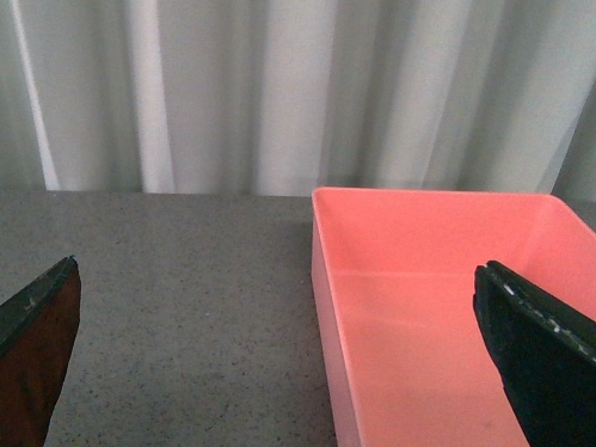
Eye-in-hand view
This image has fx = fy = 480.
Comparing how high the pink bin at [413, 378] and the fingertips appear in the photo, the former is lower.
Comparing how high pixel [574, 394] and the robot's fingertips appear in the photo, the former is lower.
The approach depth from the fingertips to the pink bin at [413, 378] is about 0.181 metres.
